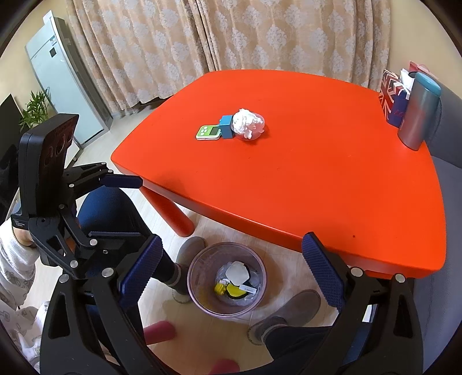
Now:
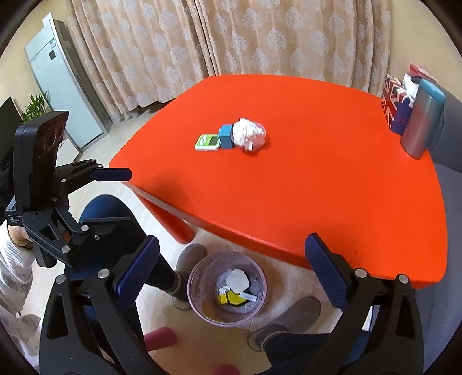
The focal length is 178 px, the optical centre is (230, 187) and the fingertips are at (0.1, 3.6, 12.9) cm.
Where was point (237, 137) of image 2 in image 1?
[237, 126]
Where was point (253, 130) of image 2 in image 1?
[252, 119]
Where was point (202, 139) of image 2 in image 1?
[203, 130]
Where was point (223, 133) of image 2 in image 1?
[224, 123]
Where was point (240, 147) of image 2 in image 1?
[240, 136]
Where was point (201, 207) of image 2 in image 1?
[202, 194]
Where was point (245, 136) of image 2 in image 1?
[244, 125]
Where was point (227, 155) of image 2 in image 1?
[228, 143]
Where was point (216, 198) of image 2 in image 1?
[216, 184]
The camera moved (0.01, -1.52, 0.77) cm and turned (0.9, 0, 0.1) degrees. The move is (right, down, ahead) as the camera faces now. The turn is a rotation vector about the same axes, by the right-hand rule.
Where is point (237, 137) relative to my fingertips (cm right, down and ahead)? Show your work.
Same point in image 1: (237, 126)
Lens distortion: small
With the camera's turn undone = (237, 126) rotated by (-0.9, 0, -0.1) degrees = (237, 129)
Shift in y = 129 - 137 = -8 px, too small to triangulate
Estimated depth: about 25.9 cm
Right of the camera = (x - centre x) * depth / focal length = (237 - 230) * 25.9 / 178 = 1.0 cm
Down from the camera = (y - centre y) * depth / focal length = (137 - 187) * 25.9 / 178 = -7.3 cm
From the fingertips = (right, down, depth) - fingertips = (1.0, -7.3, 25.9) - (0.1, 3.6, 12.9) = (0.9, -10.9, 13.0) cm
Is that point where the fingertips would close? no
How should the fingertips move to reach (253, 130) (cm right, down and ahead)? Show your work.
Same point in image 1: (252, 119)
Lens distortion: small
With the camera's turn undone = (252, 119) rotated by (-0.9, 0, -0.1) degrees = (252, 122)
Shift in y = 122 - 130 = -8 px, too small to triangulate
Estimated depth: about 25.4 cm
Right of the camera: about 3.3 cm
Down from the camera: about -8.4 cm
From the fingertips = (right, down, depth) - fingertips = (3.3, -8.4, 25.4) - (0.1, 3.6, 12.9) = (3.2, -12.0, 12.5) cm
Is that point where the fingertips would close? no
